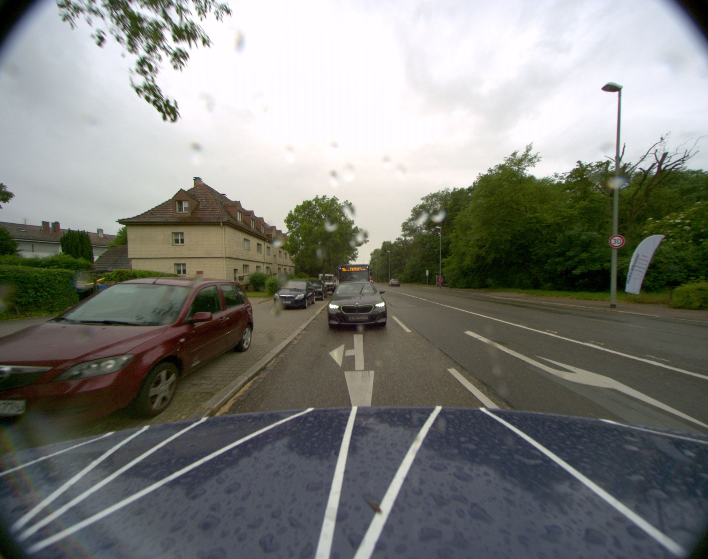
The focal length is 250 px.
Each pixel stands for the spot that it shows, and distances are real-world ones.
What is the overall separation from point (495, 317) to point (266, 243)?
1101 inches

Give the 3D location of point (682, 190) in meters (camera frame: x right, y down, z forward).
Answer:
(37.85, -10.54, 28.76)

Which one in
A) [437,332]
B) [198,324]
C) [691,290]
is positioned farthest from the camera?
[691,290]

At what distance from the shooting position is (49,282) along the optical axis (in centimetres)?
1084

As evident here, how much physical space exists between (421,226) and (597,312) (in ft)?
167

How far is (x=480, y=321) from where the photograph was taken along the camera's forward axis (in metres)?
9.08

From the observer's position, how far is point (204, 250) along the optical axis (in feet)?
69.2

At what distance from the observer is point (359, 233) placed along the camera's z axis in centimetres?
2431

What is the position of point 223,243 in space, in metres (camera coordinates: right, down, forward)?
(-11.22, -3.33, 21.13)

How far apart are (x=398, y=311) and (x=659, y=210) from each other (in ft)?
120

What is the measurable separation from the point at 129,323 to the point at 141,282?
15.5 meters

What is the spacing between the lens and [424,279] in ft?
198

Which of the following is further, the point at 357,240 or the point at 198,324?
the point at 357,240

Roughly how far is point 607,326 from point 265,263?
99.9ft

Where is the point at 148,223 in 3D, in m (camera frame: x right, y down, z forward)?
(-16.98, -4.86, 20.39)

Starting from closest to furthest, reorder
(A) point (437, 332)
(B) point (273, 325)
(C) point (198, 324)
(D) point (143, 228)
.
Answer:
(C) point (198, 324) → (A) point (437, 332) → (B) point (273, 325) → (D) point (143, 228)

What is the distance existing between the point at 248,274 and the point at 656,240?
30623mm

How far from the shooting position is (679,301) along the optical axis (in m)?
11.0

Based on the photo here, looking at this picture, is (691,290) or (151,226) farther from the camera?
(151,226)

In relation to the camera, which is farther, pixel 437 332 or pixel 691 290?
pixel 691 290

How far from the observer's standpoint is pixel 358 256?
49.7m

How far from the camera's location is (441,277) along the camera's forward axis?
48.0 metres

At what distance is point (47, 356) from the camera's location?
2.36 meters
